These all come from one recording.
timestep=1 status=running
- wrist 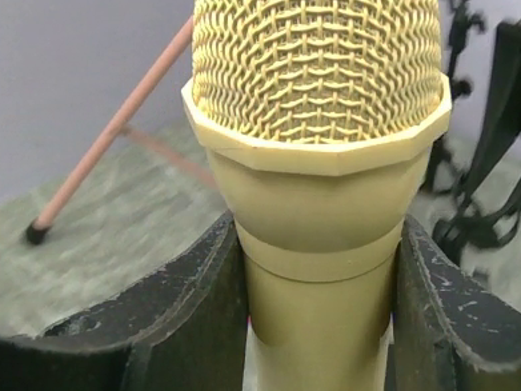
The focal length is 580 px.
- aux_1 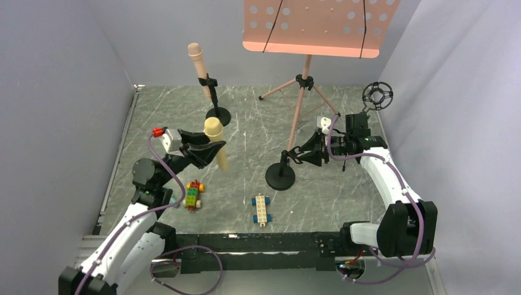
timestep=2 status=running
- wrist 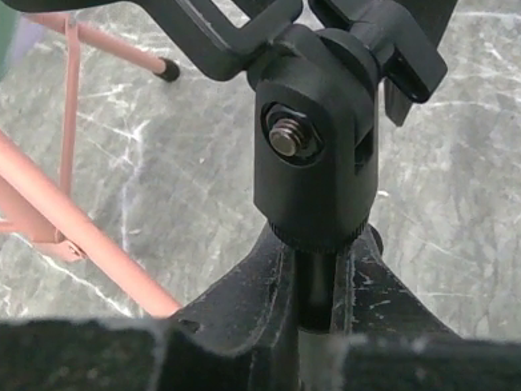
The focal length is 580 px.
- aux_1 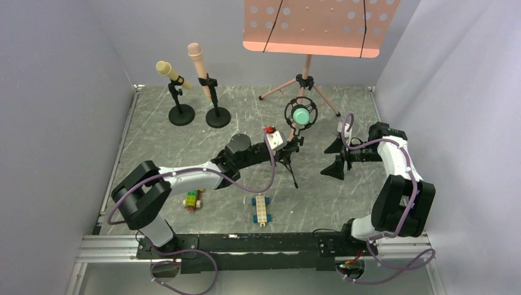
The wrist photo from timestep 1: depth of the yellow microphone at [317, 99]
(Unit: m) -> 0.088 m
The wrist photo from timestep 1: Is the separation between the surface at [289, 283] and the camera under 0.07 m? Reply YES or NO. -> NO
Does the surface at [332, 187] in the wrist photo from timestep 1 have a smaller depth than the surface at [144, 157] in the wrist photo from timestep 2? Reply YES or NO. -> YES
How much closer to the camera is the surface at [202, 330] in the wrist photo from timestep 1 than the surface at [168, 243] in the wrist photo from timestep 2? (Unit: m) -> 0.344 m
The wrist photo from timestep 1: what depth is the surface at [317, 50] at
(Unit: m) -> 0.086 m
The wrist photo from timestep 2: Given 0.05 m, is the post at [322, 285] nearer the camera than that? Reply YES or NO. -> NO
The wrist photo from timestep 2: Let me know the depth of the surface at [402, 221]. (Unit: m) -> 0.395 m
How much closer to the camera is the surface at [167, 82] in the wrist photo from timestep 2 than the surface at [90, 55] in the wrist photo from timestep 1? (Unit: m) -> 0.155 m
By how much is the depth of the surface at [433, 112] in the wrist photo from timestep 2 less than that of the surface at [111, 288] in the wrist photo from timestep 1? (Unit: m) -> 0.132 m
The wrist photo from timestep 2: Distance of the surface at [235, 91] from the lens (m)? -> 0.524 m
